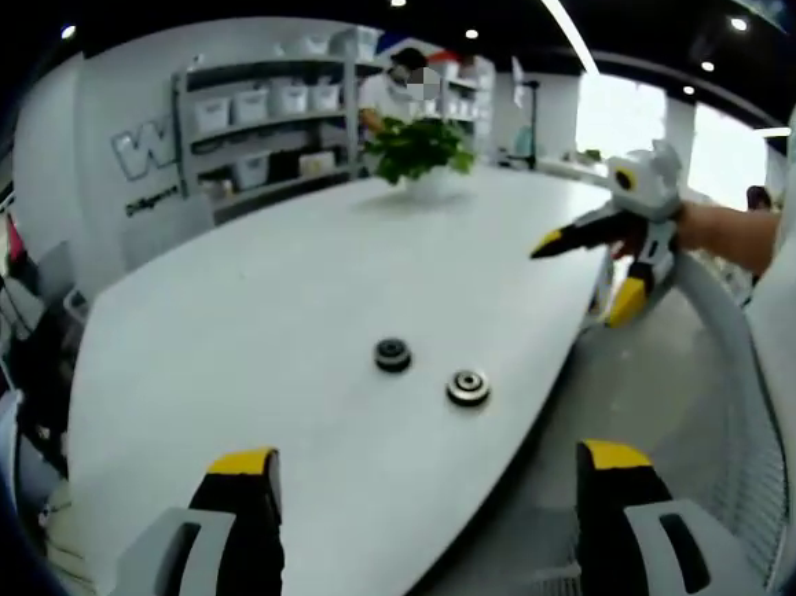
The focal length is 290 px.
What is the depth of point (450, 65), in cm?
259.3
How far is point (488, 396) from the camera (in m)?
0.293
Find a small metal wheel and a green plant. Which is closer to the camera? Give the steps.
Small metal wheel: at (469, 385), depth ≈ 28.4 cm
Green plant: at (426, 144), depth ≈ 76.9 cm
Comparison: 28.4 < 76.9
Closer: small metal wheel
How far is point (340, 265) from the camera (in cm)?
54.8
